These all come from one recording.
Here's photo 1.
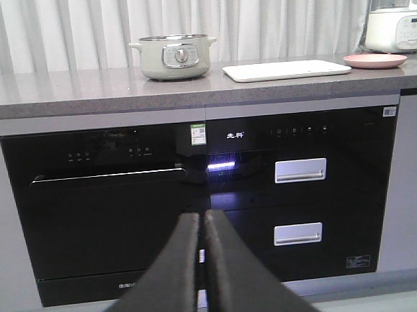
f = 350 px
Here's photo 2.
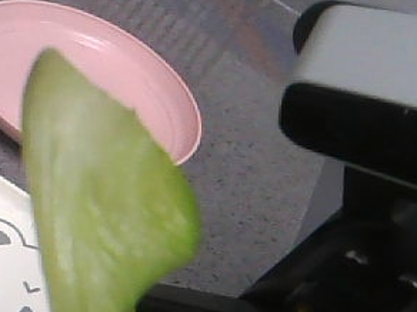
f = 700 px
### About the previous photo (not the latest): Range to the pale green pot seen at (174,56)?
1106 mm

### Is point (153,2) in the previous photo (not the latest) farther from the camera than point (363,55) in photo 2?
yes

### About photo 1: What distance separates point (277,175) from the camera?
1137 mm

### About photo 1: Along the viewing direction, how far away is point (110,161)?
1050 mm

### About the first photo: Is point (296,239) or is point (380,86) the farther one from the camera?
point (296,239)

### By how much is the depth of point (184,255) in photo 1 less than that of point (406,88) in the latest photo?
52 mm

